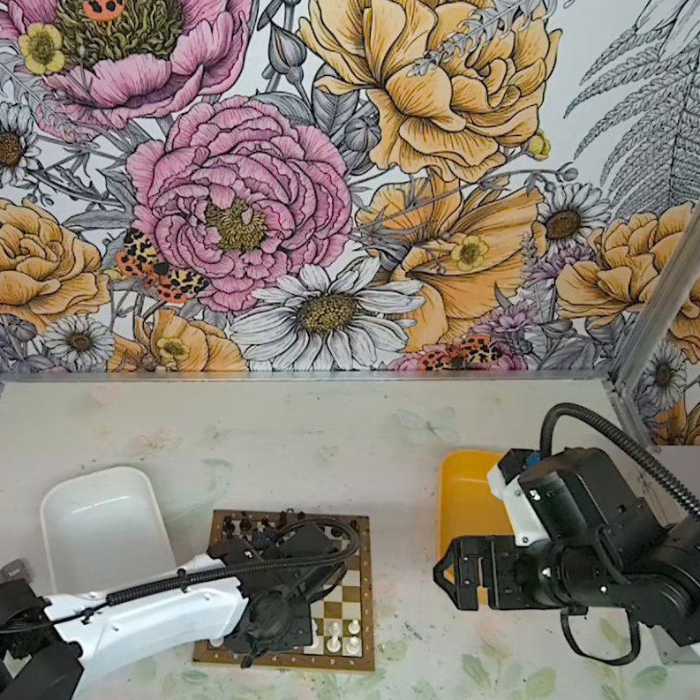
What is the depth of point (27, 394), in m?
1.24
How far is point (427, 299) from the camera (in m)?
1.17
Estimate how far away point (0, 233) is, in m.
1.06
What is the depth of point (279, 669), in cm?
88.6
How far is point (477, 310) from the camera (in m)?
1.19
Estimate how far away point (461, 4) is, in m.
0.83
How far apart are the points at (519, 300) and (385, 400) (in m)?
0.29
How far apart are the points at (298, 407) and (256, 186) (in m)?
0.39
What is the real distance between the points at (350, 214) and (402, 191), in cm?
8.3
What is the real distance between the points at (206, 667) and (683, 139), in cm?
99.5
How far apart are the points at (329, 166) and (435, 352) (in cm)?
43.2
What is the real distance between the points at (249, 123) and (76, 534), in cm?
65.1
